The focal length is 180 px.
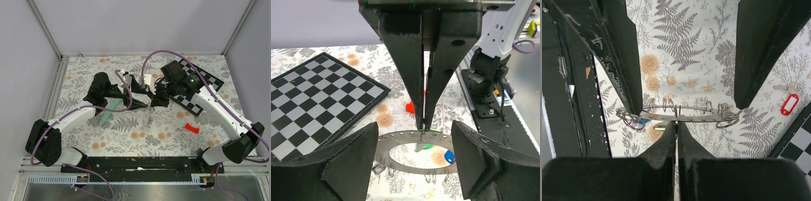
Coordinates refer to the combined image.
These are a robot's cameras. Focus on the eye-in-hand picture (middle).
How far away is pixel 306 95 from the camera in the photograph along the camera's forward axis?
51.9cm

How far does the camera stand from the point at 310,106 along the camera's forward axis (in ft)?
1.618

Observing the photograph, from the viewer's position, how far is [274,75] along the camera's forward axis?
2.013 feet

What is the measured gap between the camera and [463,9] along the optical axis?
0.085 metres

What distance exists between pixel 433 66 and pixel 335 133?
1.247 ft

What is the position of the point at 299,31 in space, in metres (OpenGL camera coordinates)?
(-0.397, 0.262, -0.703)

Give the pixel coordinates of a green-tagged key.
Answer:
[424,146]

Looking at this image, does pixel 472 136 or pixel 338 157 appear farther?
pixel 472 136

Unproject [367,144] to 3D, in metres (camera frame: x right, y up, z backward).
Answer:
(-0.025, -0.029, -0.120)

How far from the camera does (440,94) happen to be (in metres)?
0.142

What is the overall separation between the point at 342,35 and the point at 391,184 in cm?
59.7

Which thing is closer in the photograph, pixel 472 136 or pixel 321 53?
pixel 472 136

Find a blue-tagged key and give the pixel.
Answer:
[449, 156]

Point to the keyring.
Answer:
[406, 138]

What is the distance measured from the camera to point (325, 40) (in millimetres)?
735

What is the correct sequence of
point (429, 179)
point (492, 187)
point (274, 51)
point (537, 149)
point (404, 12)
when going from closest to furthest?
point (492, 187) → point (404, 12) → point (429, 179) → point (537, 149) → point (274, 51)

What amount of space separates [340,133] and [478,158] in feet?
1.339

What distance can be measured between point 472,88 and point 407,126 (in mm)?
221

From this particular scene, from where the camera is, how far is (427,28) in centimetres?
10.8

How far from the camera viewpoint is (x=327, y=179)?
0.222ft
